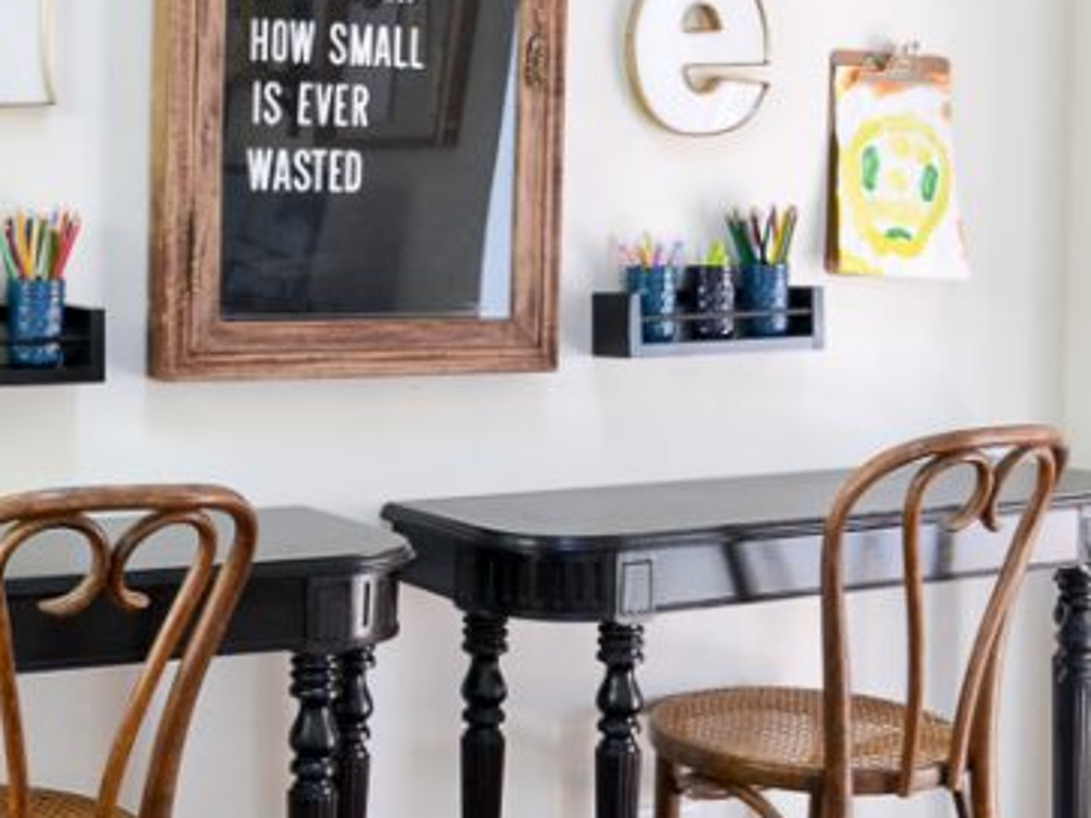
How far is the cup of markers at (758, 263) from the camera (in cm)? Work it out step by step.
Edge pixels: (762, 209), (762, 337)
Physical span ≈ 20.0 cm
Span in pixels = 337 - 209 = 128 px
Focal length ≈ 2300 px
Distance from the camera = focal length * physical span / span in pixels = 2300 * 20.0 / 128 = 359.4 cm
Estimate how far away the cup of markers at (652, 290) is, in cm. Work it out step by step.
Edge pixels: (652, 236), (652, 346)
Physical span ≈ 16.4 cm
Span in pixels = 346 - 236 = 110 px
Distance from the camera = focal length * physical span / span in pixels = 2300 * 16.4 / 110 = 342.9 cm
